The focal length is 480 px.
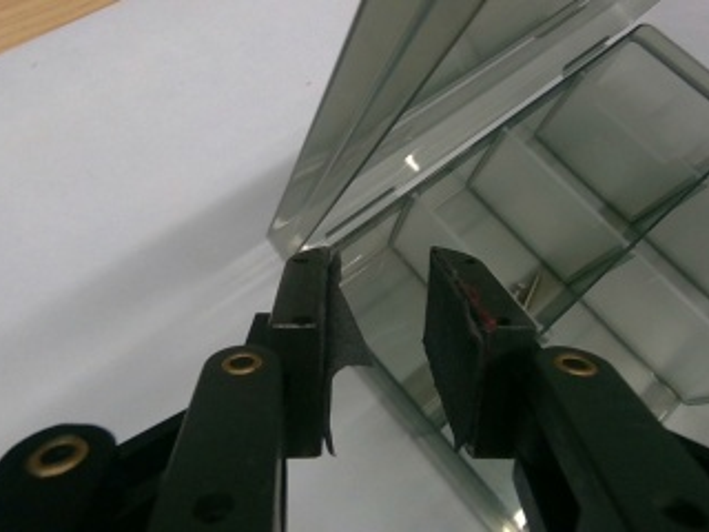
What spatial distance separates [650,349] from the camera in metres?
0.195

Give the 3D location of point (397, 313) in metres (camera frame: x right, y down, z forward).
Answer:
(0.017, 0.019, 0.196)

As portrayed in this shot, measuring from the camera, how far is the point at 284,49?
242 mm

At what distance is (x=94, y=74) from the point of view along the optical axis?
8.73 inches

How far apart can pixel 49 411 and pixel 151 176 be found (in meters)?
0.101

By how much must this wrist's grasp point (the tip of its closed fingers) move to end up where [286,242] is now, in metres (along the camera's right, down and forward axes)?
(-0.031, -0.017, 0.076)

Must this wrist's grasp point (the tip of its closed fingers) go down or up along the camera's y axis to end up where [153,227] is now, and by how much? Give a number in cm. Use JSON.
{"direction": "up", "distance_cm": 2.4}

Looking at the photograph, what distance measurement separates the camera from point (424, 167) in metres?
0.174

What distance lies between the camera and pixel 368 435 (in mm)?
178

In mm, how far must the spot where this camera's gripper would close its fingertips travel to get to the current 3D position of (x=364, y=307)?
82

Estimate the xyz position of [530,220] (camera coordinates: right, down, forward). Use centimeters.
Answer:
(7.3, -1.9, 20.4)

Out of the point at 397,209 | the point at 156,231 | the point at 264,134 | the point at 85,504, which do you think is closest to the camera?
the point at 85,504

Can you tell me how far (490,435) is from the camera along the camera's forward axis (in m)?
0.070

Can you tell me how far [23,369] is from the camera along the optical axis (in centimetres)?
16.9

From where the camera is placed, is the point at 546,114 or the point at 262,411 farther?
the point at 546,114

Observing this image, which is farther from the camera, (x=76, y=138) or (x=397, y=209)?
(x=76, y=138)

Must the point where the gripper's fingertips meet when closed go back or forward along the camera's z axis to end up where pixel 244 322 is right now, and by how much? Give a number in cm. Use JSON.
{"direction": "forward", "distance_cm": 7.3}

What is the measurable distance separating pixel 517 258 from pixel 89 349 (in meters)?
0.177

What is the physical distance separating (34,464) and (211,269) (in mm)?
137

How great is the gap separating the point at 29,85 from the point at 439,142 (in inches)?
7.44

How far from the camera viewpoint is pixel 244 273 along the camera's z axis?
19.5 centimetres

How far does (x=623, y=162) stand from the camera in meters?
0.211

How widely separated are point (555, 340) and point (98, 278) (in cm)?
18.6

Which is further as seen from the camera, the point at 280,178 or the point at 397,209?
the point at 280,178

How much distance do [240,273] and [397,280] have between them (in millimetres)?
65

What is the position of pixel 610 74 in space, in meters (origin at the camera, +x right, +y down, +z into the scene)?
(0.122, -0.091, 0.234)

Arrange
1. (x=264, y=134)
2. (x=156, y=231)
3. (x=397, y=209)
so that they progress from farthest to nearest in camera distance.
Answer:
(x=264, y=134)
(x=156, y=231)
(x=397, y=209)
